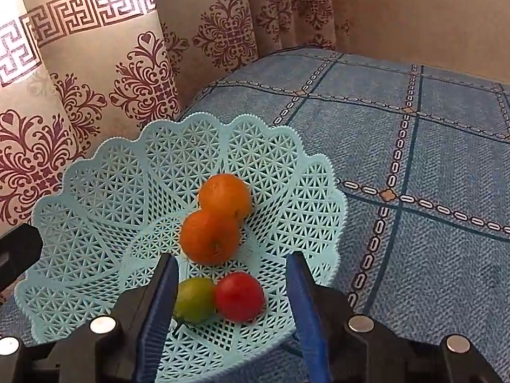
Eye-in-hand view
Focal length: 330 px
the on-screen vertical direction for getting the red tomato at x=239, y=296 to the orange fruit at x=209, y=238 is up
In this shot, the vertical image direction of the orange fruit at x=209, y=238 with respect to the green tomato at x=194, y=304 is up.
